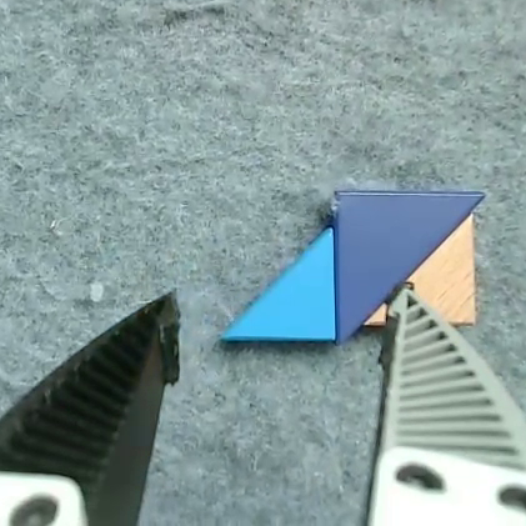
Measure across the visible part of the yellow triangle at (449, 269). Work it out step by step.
Actual span ≈ 1.8 cm
Edge pixels: (415, 271), (473, 269)
Span in pixels = √((473 - 415)² + (271 - 269)²) = 58 px
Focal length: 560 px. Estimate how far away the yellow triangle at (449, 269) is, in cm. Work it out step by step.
Distance from the camera = focal length × actual span / span in pixels = 560 × 1.8 / 58 = 17.4 cm
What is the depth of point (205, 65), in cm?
18.5
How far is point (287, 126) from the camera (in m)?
0.184
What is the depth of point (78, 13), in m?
0.186
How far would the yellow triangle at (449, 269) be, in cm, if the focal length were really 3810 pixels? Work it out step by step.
Distance from the camera = focal length × actual span / span in pixels = 3810 × 1.8 / 58 = 118.2 cm
